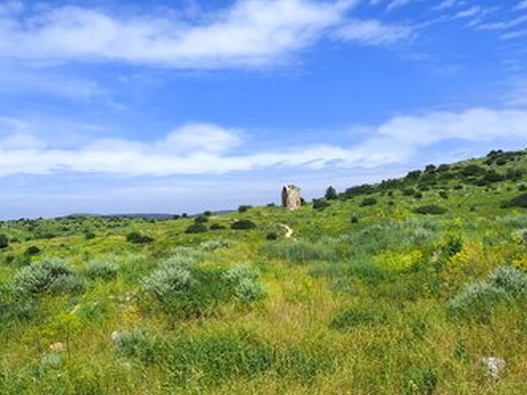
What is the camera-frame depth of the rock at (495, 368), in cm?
557.4
